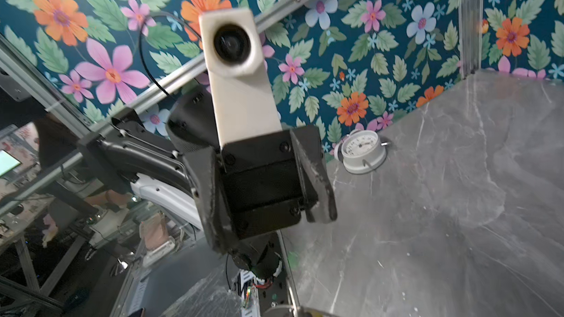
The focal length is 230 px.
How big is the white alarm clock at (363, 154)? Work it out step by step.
Physical size: about 11.8 cm
Edge pixels: (353, 133), (371, 170)
Apparent size = sqrt((371 - 353)^2 + (170 - 133)^2) = 41 px
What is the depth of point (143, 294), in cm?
69.4
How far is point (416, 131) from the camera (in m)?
0.632
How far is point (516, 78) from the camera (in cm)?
59.2
